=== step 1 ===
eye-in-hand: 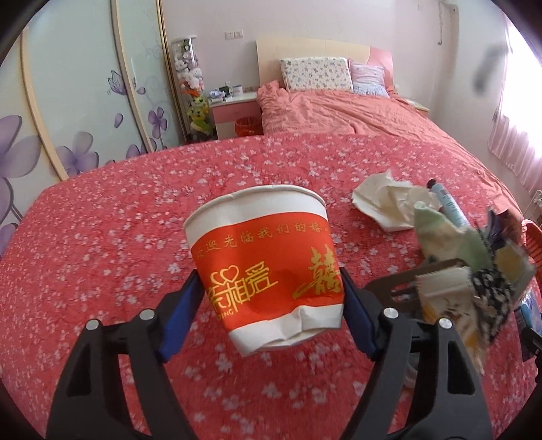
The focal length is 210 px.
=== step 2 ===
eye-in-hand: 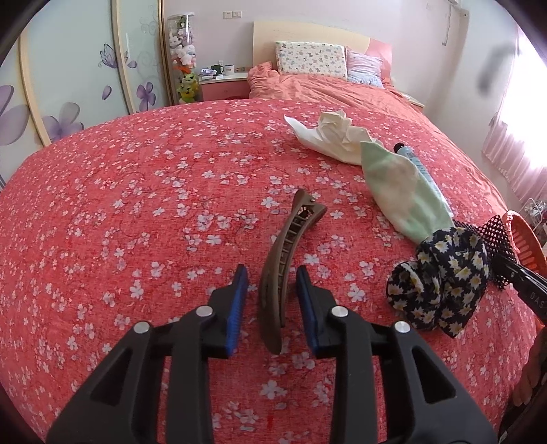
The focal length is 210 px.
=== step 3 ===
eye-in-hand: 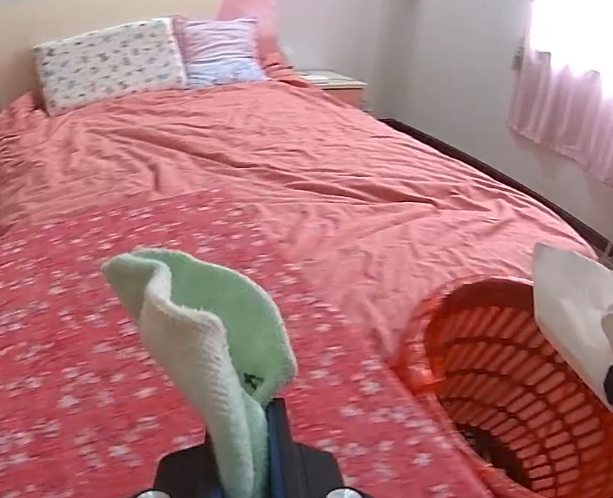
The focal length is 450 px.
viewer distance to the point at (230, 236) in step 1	0.093 metres
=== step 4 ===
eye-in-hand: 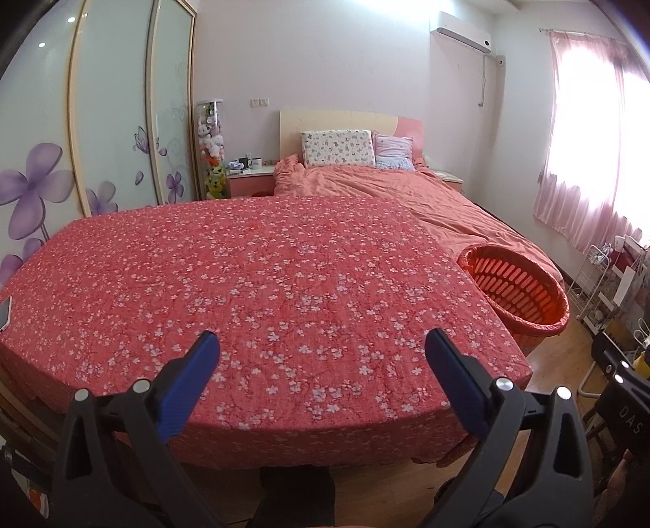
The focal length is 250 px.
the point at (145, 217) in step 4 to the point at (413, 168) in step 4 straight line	2.298 metres
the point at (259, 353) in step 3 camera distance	0.113 metres
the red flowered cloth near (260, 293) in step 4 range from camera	0.327 metres
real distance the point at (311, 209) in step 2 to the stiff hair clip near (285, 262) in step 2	0.043 metres
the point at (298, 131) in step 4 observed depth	2.089 metres
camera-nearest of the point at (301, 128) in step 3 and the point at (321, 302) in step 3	The point at (321, 302) in step 3
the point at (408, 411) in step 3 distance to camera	0.292 metres
